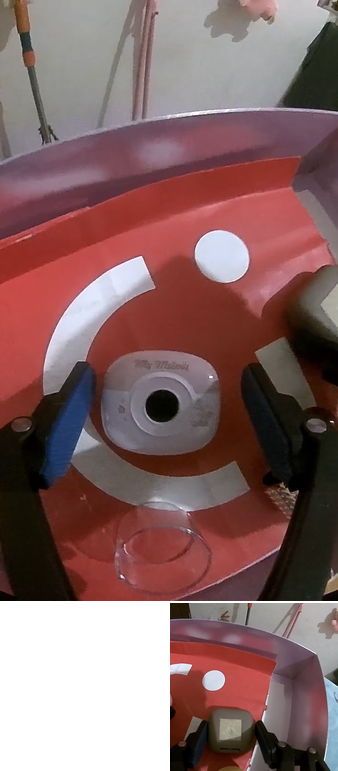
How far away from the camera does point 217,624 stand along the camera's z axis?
113 millimetres

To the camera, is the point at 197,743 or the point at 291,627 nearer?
the point at 197,743

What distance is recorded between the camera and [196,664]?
0.147 metres

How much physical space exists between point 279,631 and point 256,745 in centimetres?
104.8

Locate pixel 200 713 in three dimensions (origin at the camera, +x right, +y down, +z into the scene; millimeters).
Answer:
(-65, 33, 120)

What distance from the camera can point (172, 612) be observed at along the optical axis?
2.089ft

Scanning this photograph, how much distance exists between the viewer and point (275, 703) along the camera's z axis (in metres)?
0.153

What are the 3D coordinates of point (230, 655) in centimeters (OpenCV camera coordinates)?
(-3.2, -4.4, 14.7)

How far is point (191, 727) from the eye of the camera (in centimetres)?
11.0

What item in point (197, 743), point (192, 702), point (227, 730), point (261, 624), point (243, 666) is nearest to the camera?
point (197, 743)

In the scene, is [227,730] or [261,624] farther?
[261,624]

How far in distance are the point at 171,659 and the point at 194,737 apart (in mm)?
144

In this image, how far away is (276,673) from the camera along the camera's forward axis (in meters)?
0.172

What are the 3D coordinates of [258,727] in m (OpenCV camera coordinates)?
(0.006, 0.040, 0.105)

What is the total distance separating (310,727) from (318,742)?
0.072 ft

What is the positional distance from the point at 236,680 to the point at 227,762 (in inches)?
4.19

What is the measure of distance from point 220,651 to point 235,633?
36mm

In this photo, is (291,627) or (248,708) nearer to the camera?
(248,708)

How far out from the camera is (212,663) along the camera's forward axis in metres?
0.152

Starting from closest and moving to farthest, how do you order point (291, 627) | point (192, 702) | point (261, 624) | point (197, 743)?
point (197, 743) < point (192, 702) < point (291, 627) < point (261, 624)

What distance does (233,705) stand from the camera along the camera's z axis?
133 millimetres

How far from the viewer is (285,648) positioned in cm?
12.9

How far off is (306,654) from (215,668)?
128 mm
